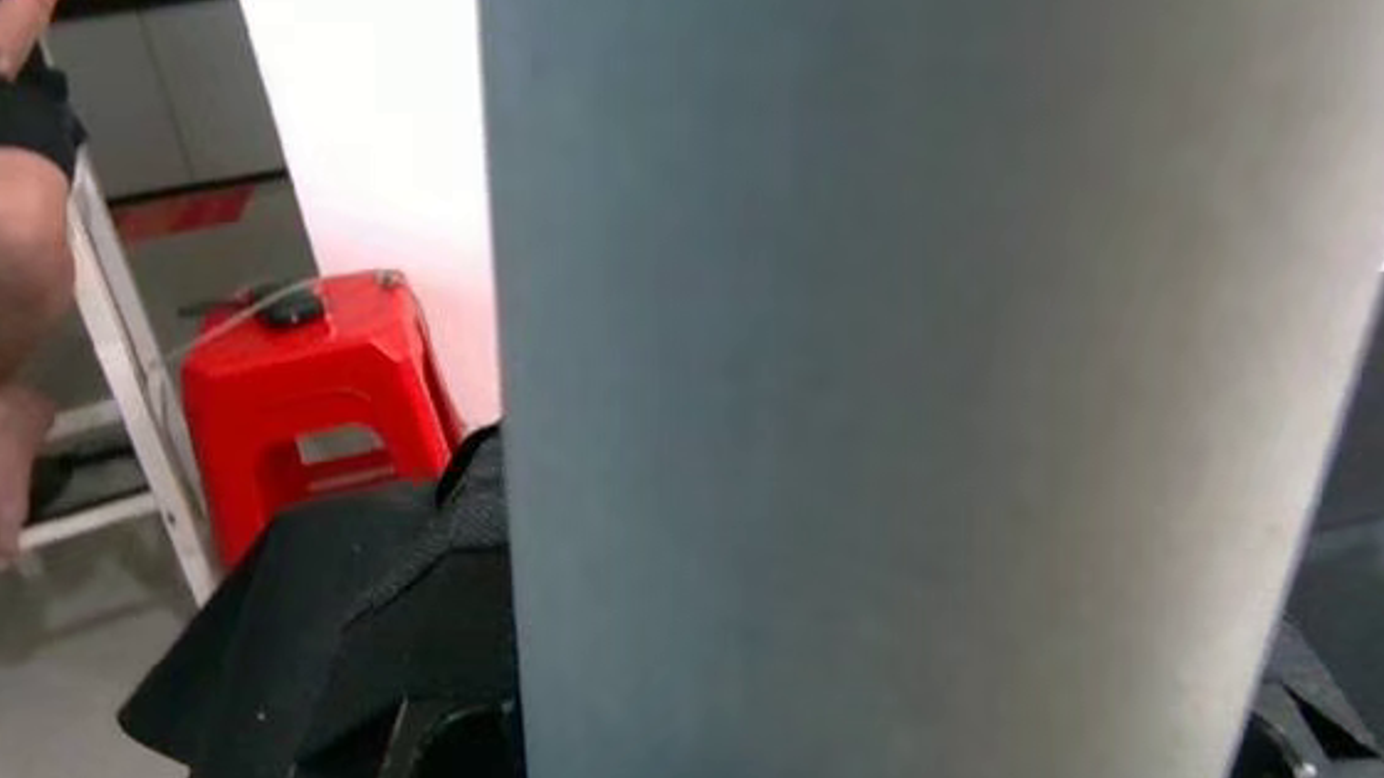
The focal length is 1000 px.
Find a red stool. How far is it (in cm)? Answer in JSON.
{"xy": [240, 381], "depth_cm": 100.0}
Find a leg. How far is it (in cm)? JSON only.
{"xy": [1, 198], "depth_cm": 100.9}
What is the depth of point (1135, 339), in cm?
4.6
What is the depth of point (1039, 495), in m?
0.048
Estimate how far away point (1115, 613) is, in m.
0.052
